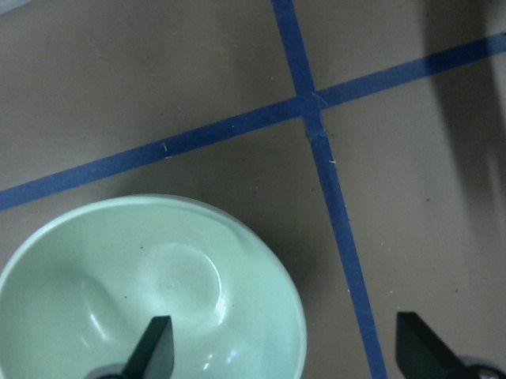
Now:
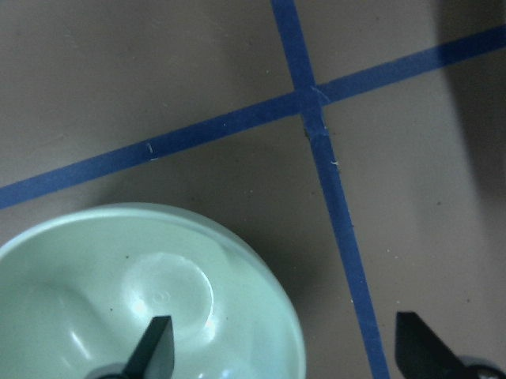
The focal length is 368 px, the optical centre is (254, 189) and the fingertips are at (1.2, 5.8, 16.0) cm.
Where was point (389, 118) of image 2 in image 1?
[382, 122]
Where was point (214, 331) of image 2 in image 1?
[221, 317]
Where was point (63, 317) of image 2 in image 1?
[82, 304]
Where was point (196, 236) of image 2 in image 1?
[206, 227]
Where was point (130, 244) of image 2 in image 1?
[144, 235]
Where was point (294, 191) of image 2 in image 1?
[295, 187]
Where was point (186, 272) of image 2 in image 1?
[196, 262]
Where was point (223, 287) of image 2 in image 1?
[230, 275]
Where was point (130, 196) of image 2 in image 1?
[145, 190]
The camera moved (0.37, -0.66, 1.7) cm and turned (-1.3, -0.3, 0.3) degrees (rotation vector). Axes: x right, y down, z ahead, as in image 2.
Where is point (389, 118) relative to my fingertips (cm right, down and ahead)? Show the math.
In image 1: (382, 122)
Lens distortion: small
With the camera's turn undone = (382, 122) rotated by (1.3, 0.3, -0.3) degrees = (384, 113)
Shift in x = 384 - 389 = -5 px, too small to triangulate
Estimated depth ~ 17.6 cm
Right of the camera = (x - centre x) * depth / focal length = (389 - 254) * 17.6 / 368 = 6.5 cm
Down from the camera = (y - centre y) * depth / focal length = (118 - 189) * 17.6 / 368 = -3.4 cm
Offset = (right, down, depth) - fingertips = (6.5, -3.4, 17.6) - (1.2, 5.8, 16.0) = (5.3, -9.2, 1.6) cm
If I closed now, would that point be between the fingertips? no
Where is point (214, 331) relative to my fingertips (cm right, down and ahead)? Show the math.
In image 1: (221, 317)
Lens distortion: small
With the camera's turn undone = (221, 317) rotated by (1.3, 0.3, -0.3) degrees = (224, 308)
Shift in y = 308 - 331 = -23 px
Pixels from centre = 308 - 189 = 119 px
Depth = (focal length * move down - pixels from centre * move ahead) / shift = (368 * (-0.66) - 119 * 1.7) / (-23) = (-242.88 - 202.3) / (-23) = -445.18 / (-23) = 19.4 cm
Right of the camera = (x - centre x) * depth / focal length = (214 - 254) * 19.4 / 368 = -2.1 cm
Down from the camera = (y - centre y) * depth / focal length = (331 - 189) * 19.4 / 368 = 7.5 cm
Offset = (right, down, depth) - fingertips = (-2.1, 7.5, 19.4) - (1.2, 5.8, 16.0) = (-3.3, 1.7, 3.4) cm
If I closed now, would that point be between the fingertips? no
